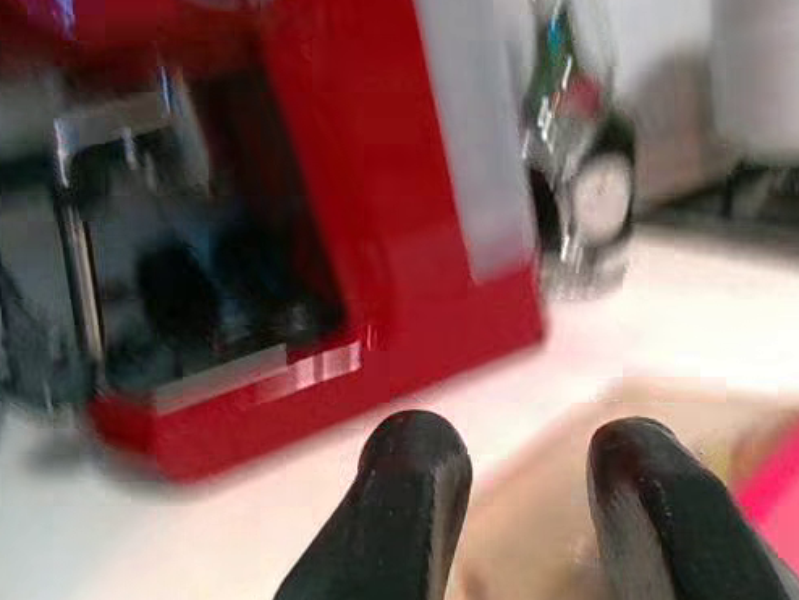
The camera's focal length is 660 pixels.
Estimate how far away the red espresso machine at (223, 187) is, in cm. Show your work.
Actual span ≈ 22.2 cm
Endpoints: (62, 239), (511, 97)
Apparent span = sqrt((511 - 62)^2 + (239 - 97)^2) = 471 px
Depth = focal length * actual span / apparent span = 660 * 22.2 / 471 = 31.1 cm
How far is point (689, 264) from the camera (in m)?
0.462
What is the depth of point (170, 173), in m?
0.344
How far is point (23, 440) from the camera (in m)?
0.406
